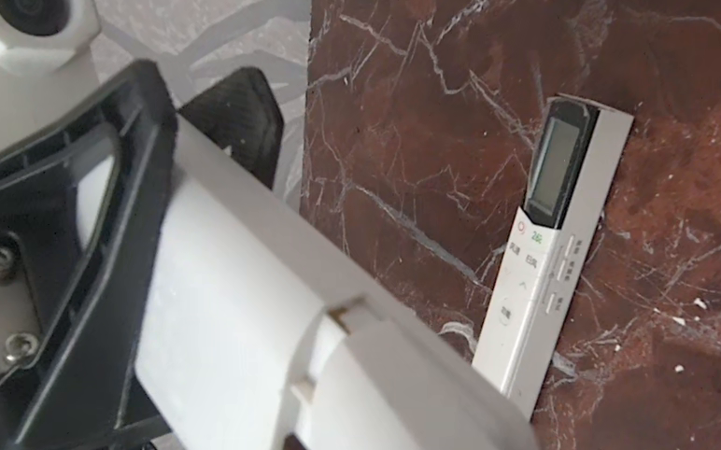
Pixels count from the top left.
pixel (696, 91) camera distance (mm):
239
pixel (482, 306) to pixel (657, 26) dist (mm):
167
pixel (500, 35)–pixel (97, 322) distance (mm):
288
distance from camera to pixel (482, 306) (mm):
356
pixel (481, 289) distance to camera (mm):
358
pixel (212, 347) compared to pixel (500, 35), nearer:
pixel (212, 347)
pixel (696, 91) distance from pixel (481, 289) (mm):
158
